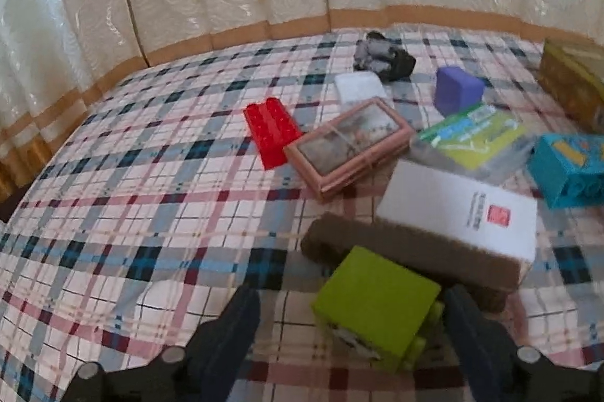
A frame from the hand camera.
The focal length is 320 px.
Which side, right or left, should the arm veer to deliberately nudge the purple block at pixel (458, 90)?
right
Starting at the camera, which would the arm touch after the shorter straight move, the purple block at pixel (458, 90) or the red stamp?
the red stamp
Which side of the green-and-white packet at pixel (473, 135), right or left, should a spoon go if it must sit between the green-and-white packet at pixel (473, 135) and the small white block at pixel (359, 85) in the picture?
left
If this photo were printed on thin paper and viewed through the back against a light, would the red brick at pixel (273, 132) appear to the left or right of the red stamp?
right
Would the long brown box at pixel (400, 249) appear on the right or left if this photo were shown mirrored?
left
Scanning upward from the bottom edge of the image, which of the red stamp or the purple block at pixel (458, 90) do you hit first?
the red stamp
